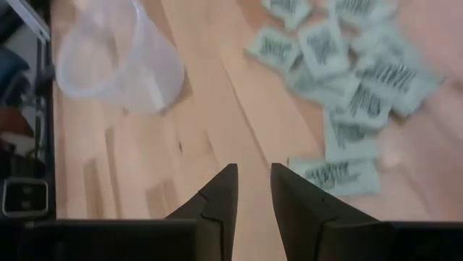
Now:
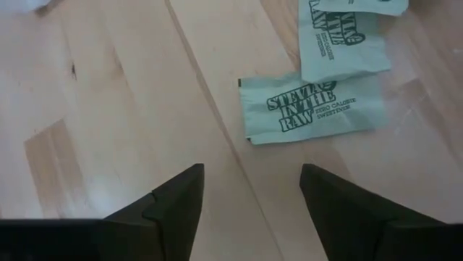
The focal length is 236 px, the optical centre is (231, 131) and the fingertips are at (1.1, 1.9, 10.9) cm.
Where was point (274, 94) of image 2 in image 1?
[310, 168]
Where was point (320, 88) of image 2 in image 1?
[338, 166]
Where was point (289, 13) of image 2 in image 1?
[318, 122]
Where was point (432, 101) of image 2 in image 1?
[411, 176]
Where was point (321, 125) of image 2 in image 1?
[340, 189]
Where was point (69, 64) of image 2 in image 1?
[177, 144]
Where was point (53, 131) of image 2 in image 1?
[165, 185]
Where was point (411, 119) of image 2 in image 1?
[399, 188]
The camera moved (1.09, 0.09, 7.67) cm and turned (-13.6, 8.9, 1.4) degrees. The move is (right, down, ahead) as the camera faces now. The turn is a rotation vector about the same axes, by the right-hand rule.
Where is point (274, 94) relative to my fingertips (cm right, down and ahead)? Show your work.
Match in image 1: (310, 168)
Lens distortion: small
Without the rotation = (310, 168) rotated by (13.6, -8.9, -1.4) degrees = (271, 110)
Parallax in y = 110 - 94 = 16 px
Pixels from centre = 110 - 131 = -21 px
Depth = (focal length * move down - pixels from centre * move ahead) / parallax = (236 * 0.09 - (-21) * 7.67) / 16 = (21.24 - (-161.07)) / 16 = 182.31 / 16 = 11.4 cm
Right of the camera = (x - centre x) * depth / focal length = (274 - 231) * 11.4 / 236 = 2.1 cm
Down from the camera = (y - centre y) * depth / focal length = (94 - 131) * 11.4 / 236 = -1.8 cm
Offset = (right, down, depth) - fingertips = (2.1, -1.8, 11.4) - (1.1, 1.9, 10.9) = (1.0, -3.7, 0.5) cm
If I closed now, would that point be between the fingertips? no
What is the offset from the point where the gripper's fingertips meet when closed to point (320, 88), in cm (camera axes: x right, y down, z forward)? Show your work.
Match in image 1: (338, 166)
Lens distortion: small
Without the rotation = (338, 166) rotated by (13.6, -8.9, -1.4) degrees = (296, 107)
Parallax in x = 296 - 320 = -24 px
Pixels from centre = 296 - 231 = 65 px
Depth = (focal length * move right - pixels from centre * move ahead) / parallax = (236 * 1.09 - 65 * 7.67) / (-24) = (257.24 - 498.55) / (-24) = -241.31 / (-24) = 10.1 cm
Right of the camera = (x - centre x) * depth / focal length = (320 - 231) * 10.1 / 236 = 3.8 cm
Down from the camera = (y - centre y) * depth / focal length = (88 - 131) * 10.1 / 236 = -1.8 cm
Offset = (right, down, depth) - fingertips = (3.8, -1.8, 10.1) - (1.1, 1.9, 10.9) = (2.7, -3.7, -0.8) cm
If I closed now, would that point be between the fingertips? no
